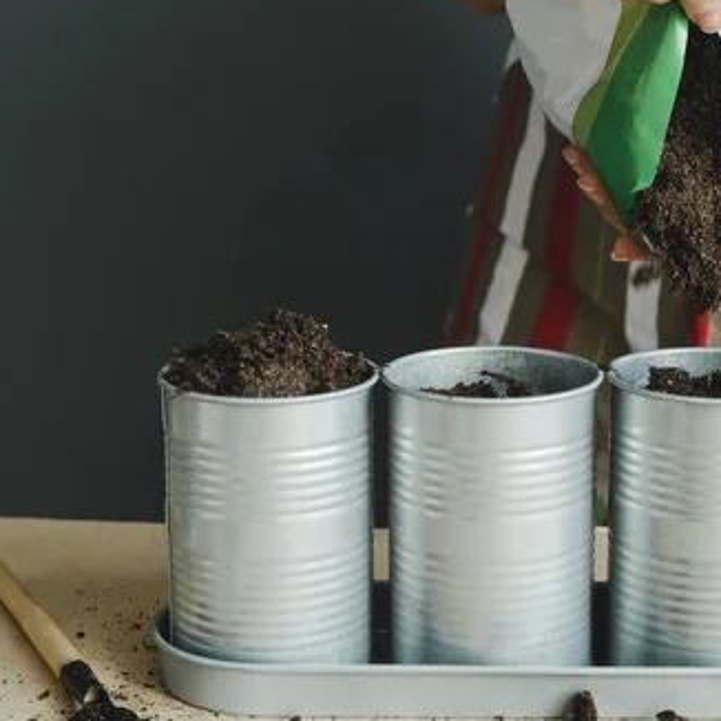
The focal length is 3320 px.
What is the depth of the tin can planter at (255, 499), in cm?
150.6
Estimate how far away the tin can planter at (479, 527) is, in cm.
150.7
